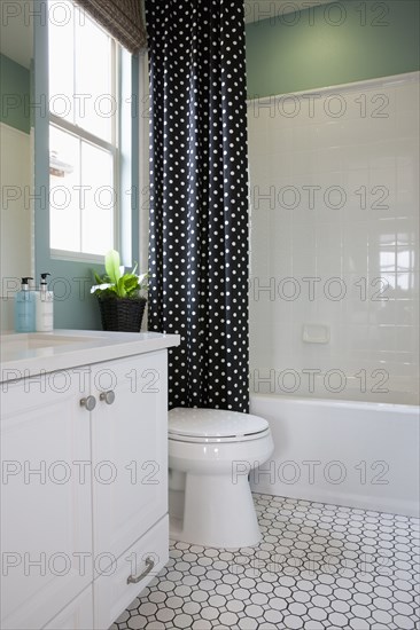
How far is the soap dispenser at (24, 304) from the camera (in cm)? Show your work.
Endpoints: (25, 277), (24, 332)
True size ≈ 19.4 cm
Size in the image = √((25 − 24)² + (332 − 277)²) = 55 px
Focal length ≈ 470 px
Distance = focal length × true size / size in the image = 470 × 19.4 / 55 = 165.8 cm
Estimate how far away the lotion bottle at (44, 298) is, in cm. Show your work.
Endpoints: (44, 272), (44, 332)
True size ≈ 21.2 cm
Size in the image = 332 − 272 = 60 px
Distance = focal length × true size / size in the image = 470 × 21.2 / 60 = 166.1 cm
